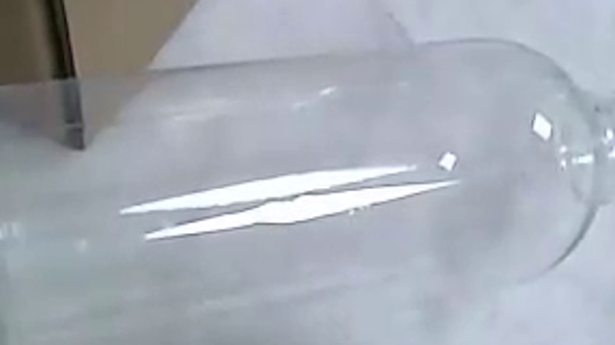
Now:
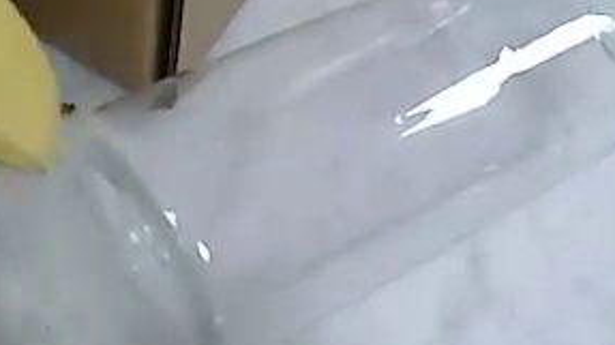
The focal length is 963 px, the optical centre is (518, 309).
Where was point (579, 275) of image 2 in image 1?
[559, 264]
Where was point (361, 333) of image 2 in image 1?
[340, 334]
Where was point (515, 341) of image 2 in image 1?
[497, 334]
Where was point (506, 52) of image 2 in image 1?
moved
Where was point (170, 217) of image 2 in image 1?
moved
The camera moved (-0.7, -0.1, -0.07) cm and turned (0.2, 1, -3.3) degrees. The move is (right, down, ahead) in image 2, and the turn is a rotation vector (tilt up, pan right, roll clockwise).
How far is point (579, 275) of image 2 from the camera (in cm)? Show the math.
In image 1: (559, 264)
Lens distortion: small
With the camera's turn undone = (559, 264) rotated by (-0.2, -1, 3.3) degrees = (545, 269)
Shift in x = 545 - 579 = -34 px
Pixels from centre = 545 - 518 = 27 px
Depth = (focal length * move right - pixels from centre * move ahead) / shift = (963 * (-0.7) - 27 * (-0.07)) / (-34) = (-674.1 - (-1.89)) / (-34) = -672.21 / (-34) = 19.8 cm
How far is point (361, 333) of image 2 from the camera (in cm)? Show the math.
In image 1: (340, 334)
Lens distortion: small
With the camera's turn undone = (340, 334) rotated by (-0.2, -1, 3.3) degrees = (321, 327)
Shift in x = 321 - 361 = -40 px
Pixels from centre = 321 - 518 = -197 px
Depth = (focal length * move right - pixels from centre * move ahead) / shift = (963 * (-0.7) - (-197) * (-0.07)) / (-40) = (-674.1 - 13.79) / (-40) = -687.89 / (-40) = 17.2 cm
